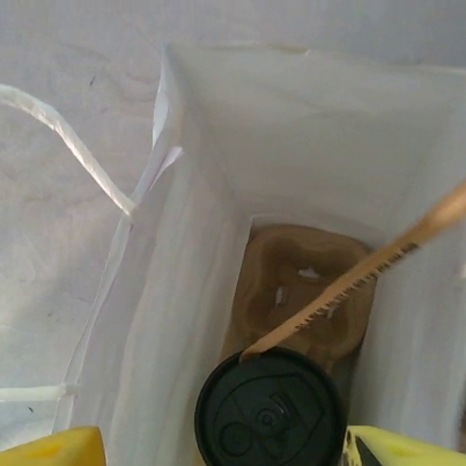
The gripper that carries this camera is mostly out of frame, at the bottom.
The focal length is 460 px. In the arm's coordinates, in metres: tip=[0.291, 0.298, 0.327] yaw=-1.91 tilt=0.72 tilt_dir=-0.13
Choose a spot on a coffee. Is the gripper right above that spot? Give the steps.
Coffee: at (271, 424)
Where the gripper would land: (277, 414)
Offset right in the picture ≈ -0.003 m
Offset up in the picture ≈ -0.005 m
Picture right, in the arm's axes = (cos(yaw), sin(yaw)) = (cos(-1.91), sin(-1.91)) = (-0.333, -0.943)
Picture up, in the arm's axes = (-sin(yaw), cos(yaw)) = (0.943, -0.333)
Move = offset right × picture right + offset up × picture up = -0.003 × (-0.333, -0.943) + (-0.005) × (0.943, -0.333) = (-0.004, 0.004) m
New position = tip + move = (0.291, 0.298) + (-0.004, 0.004) = (0.287, 0.302) m
Length of the move = √((-0.004)² + 0.004²) = 0.006 m
Lined up (within 0.02 m)? 0.006 < 0.02, so yes
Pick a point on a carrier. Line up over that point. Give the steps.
Carrier: at (301, 288)
Where the gripper would land: (277, 414)
Offset right in the picture ≈ 0.017 m
Offset up in the picture ≈ 0.102 m
Picture right, in the arm's axes = (cos(yaw), sin(yaw)) = (cos(-1.91), sin(-1.91)) = (-0.333, -0.943)
Picture up, in the arm's axes = (-sin(yaw), cos(yaw)) = (0.943, -0.333)
Move = offset right × picture right + offset up × picture up = 0.017 × (-0.333, -0.943) + 0.102 × (0.943, -0.333) = (0.091, -0.050) m
New position = tip + move = (0.291, 0.298) + (0.091, -0.050) = (0.382, 0.248) m
Length of the move = √(0.091² + (-0.050)²) = 0.104 m
Lined up before moving (within 0.02 m)? 0.104 ≥ 0.02, so no
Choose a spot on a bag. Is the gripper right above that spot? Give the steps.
Bag: at (312, 127)
Where the gripper would land: (277, 414)
Offset right in the picture ≈ 0.027 m
Offset up in the picture ≈ 0.127 m
Picture right, in the arm's axes = (cos(yaw), sin(yaw)) = (cos(-1.91), sin(-1.91)) = (-0.333, -0.943)
Picture up, in the arm's axes = (-sin(yaw), cos(yaw)) = (0.943, -0.333)
Move = offset right × picture right + offset up × picture up = 0.027 × (-0.333, -0.943) + 0.127 × (0.943, -0.333) = (0.111, -0.068) m
New position = tip + move = (0.291, 0.298) + (0.111, -0.068) = (0.402, 0.230) m
Length of the move = √(0.111² + (-0.068)²) = 0.130 m
Lined up (within 0.02 m)? 0.130 ≥ 0.02, so no
